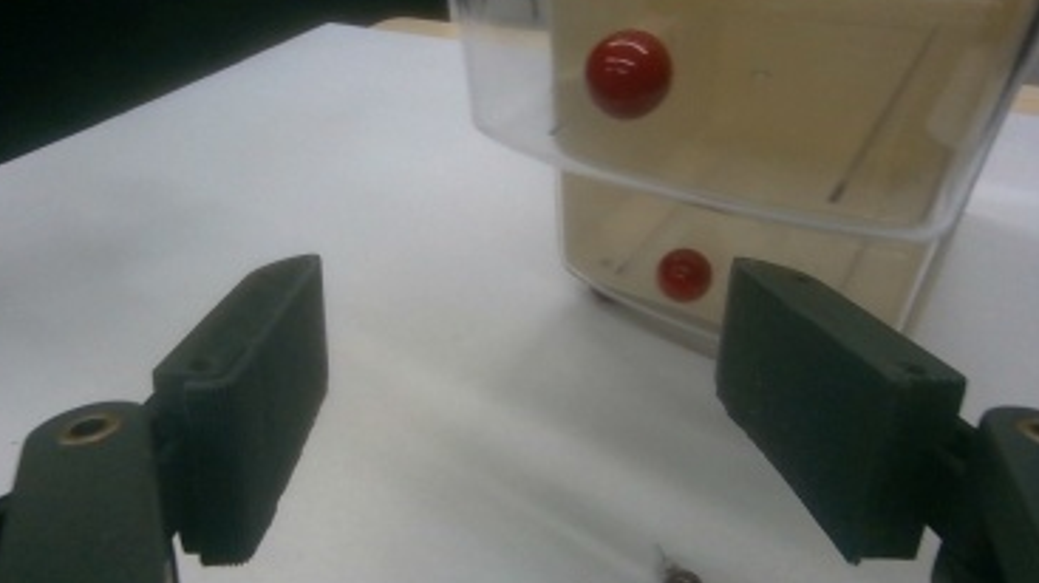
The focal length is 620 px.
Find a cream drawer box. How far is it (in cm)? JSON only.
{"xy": [777, 69], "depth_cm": 11.5}
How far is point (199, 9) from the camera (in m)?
0.86
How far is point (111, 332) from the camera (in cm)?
29.9
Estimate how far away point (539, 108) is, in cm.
15.6
